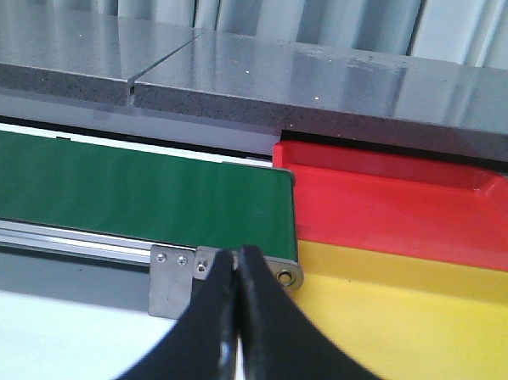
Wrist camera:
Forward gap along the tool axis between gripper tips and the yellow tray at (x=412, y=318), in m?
about 0.196 meters
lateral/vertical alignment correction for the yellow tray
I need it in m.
right: 0.149 meters, down: 0.178 meters
